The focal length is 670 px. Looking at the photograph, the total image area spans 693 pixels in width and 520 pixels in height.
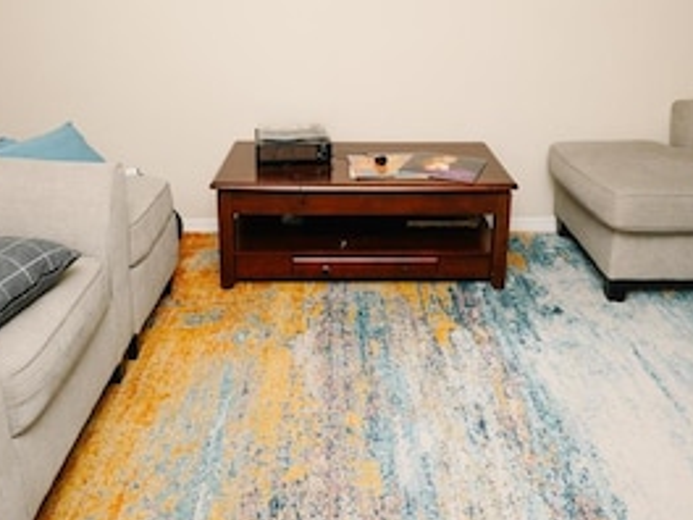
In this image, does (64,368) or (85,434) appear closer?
(64,368)

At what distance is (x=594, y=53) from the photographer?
3.03 m

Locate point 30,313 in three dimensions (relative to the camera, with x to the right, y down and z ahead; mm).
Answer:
(-760, 112, 1708)

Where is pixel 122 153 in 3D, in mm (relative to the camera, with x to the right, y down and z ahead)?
(-1059, -532, 3209)

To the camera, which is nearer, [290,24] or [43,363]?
[43,363]

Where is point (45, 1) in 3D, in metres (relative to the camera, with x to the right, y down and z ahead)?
(-1.34, -1.17, 2.92)

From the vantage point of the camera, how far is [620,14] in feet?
9.70

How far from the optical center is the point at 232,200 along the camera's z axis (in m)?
2.63

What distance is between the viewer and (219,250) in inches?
115

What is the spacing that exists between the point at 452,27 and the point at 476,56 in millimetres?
179

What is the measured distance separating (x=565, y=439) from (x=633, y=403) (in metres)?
0.31

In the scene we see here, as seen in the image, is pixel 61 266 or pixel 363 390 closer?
pixel 61 266

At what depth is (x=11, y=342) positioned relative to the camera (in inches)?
62.7

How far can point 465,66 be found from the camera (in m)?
3.05

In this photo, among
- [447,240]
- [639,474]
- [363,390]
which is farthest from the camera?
[447,240]

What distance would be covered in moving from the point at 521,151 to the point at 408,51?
0.75 meters

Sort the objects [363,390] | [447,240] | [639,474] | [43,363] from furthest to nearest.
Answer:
[447,240], [363,390], [639,474], [43,363]

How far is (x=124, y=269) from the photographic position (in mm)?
2132

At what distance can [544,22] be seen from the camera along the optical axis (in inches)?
117

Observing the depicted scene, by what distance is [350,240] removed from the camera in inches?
111

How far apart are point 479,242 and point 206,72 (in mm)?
1475

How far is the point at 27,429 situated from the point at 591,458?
1.43m

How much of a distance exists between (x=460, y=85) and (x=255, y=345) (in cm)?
155
